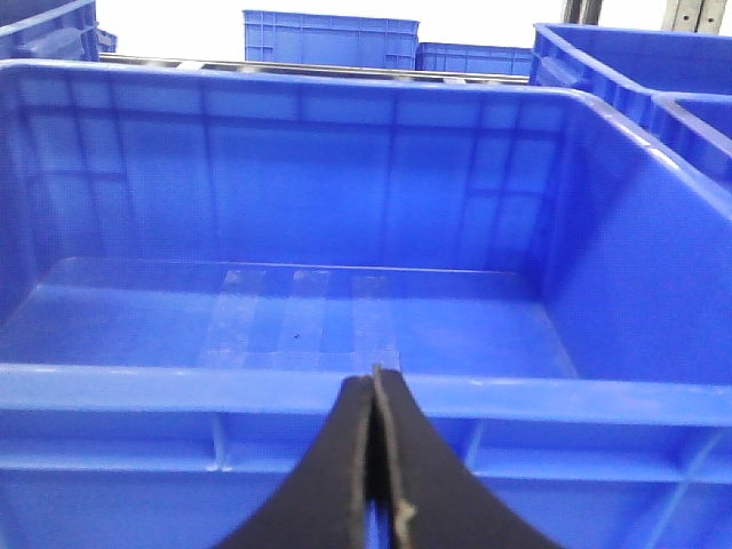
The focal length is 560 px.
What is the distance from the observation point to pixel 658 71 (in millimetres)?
667

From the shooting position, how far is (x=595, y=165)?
36.7 centimetres

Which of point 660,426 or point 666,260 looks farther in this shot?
point 666,260

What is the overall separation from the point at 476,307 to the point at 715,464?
0.280m

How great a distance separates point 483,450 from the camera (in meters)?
0.148

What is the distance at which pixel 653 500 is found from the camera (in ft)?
0.529

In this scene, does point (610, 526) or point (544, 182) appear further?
point (544, 182)

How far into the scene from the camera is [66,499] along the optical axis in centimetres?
16.2

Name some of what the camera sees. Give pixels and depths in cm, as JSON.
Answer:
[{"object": "bare box", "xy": [299, 395], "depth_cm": 13.2}]

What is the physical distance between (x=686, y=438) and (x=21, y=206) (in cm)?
42.0

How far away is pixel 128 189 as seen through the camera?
422 mm

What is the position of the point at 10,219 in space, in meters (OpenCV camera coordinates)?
(-0.245, -0.030, 0.385)

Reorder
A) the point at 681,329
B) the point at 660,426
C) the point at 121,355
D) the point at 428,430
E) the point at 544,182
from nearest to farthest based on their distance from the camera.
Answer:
the point at 428,430 → the point at 660,426 → the point at 681,329 → the point at 121,355 → the point at 544,182

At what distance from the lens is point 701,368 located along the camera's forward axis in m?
0.255

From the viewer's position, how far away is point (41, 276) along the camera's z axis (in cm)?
42.4

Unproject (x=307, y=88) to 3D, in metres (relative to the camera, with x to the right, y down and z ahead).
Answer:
(-0.044, -0.119, 0.386)

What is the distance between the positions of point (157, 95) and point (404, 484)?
0.375 meters

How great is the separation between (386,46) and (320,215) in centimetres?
80.3
